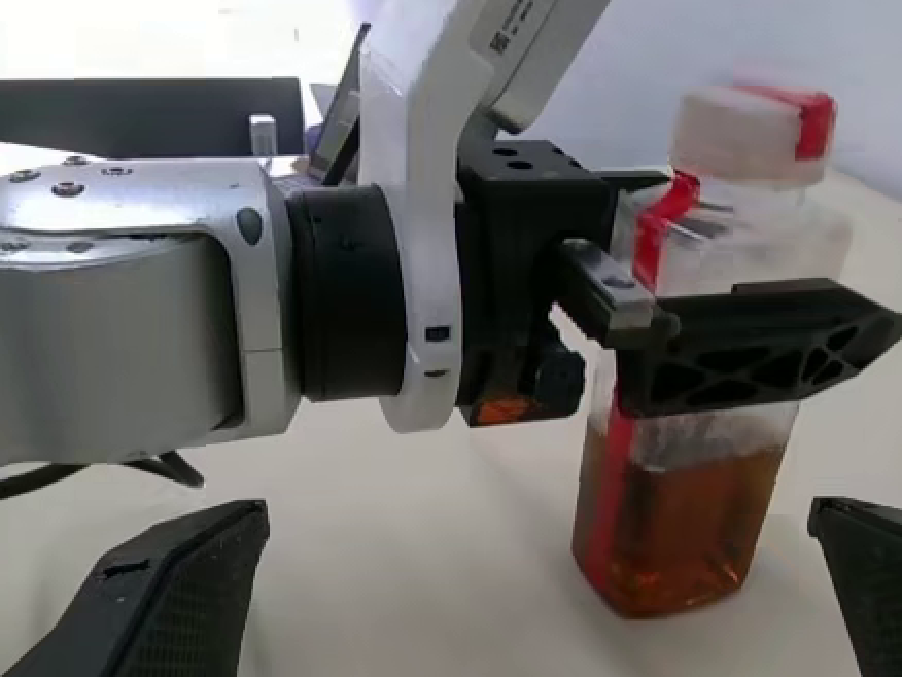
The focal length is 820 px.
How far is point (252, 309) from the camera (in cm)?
16.8
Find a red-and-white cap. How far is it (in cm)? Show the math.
Pixel: (754, 134)
Edge pixels: (676, 126), (830, 142)
Span in pixels = sqrt((830 - 676)**2 + (142 - 126)**2) = 155 px
Real span ~ 3.6 cm
Depth = focal length * real span / span in pixels = 820 * 3.6 / 155 = 19.0 cm
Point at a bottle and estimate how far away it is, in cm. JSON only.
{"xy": [672, 488], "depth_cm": 24.7}
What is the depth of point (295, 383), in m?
0.186
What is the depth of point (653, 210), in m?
0.198
